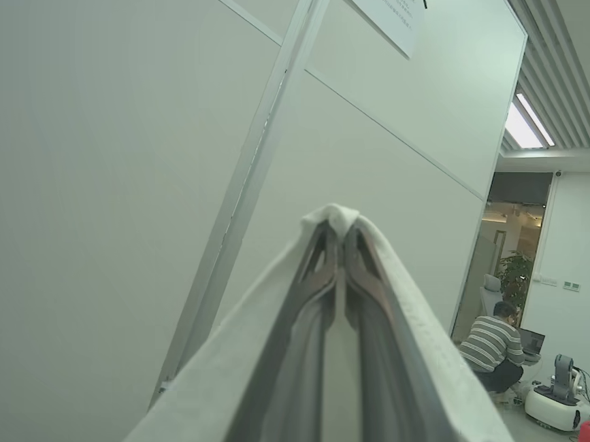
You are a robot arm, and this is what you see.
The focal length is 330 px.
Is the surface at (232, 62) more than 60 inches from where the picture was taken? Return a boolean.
False
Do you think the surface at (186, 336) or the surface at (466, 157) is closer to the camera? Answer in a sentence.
In this photo, of the surface at (186, 336) and the surface at (466, 157), the one closer to the camera is the surface at (186, 336).
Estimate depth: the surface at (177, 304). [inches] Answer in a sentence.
The surface at (177, 304) appears at a camera distance of 27.9 inches.
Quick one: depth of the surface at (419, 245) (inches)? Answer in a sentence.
In camera coordinates, the surface at (419, 245) has a depth of 45.4 inches.
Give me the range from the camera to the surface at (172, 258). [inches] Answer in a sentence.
The surface at (172, 258) sits 27.2 inches from the camera.
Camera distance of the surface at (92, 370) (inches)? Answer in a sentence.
The surface at (92, 370) sits 24.9 inches from the camera.
